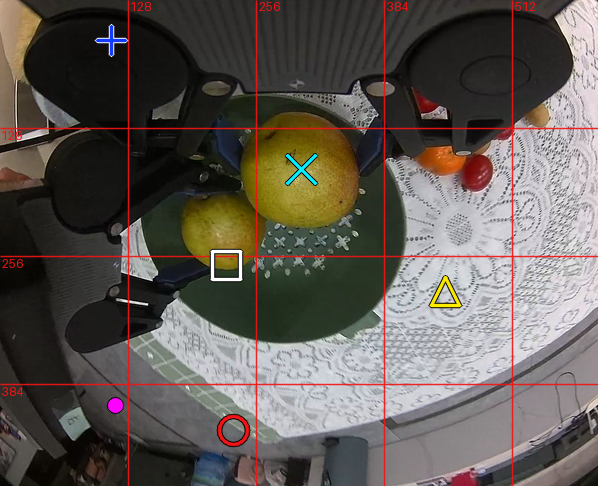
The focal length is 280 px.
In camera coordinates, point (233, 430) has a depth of 1389 mm.
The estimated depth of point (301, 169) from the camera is 118 mm.
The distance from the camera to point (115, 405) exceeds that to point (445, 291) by 1431 mm.
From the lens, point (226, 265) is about 193 mm away.
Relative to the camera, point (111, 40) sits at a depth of 36 mm.
